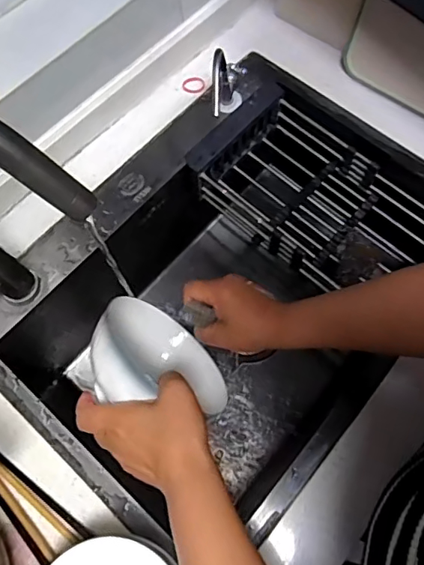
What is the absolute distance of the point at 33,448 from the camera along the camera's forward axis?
22.25 inches

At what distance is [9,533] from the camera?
20.81 inches

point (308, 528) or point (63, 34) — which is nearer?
point (308, 528)

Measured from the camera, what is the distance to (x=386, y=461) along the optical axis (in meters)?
0.55

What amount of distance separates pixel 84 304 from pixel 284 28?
557 millimetres

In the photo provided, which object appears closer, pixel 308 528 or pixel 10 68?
pixel 308 528

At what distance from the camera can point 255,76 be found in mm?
715

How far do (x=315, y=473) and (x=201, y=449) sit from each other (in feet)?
0.72

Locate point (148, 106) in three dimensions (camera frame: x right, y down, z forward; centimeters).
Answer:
(-9.2, -25.4, 71.3)

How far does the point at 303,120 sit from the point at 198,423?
0.49 m

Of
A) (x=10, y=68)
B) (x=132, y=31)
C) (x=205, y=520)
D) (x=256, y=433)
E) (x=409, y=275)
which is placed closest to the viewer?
(x=205, y=520)

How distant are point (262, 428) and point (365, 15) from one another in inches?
23.58

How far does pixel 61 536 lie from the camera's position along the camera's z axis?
0.53 m

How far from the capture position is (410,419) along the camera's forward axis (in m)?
0.56

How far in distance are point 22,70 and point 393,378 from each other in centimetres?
57.2

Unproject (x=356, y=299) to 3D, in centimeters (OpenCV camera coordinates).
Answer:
(12.8, 1.5, 43.8)

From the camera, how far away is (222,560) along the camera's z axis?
0.33 m

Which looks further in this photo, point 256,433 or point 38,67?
point 256,433

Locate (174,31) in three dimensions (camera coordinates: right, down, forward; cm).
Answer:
(-5.4, -35.7, 69.3)

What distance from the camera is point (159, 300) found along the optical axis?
2.737 ft

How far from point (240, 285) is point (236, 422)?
1.078 feet

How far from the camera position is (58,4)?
0.62 metres

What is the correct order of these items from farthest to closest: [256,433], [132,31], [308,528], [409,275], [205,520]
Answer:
[256,433] → [132,31] → [308,528] → [409,275] → [205,520]
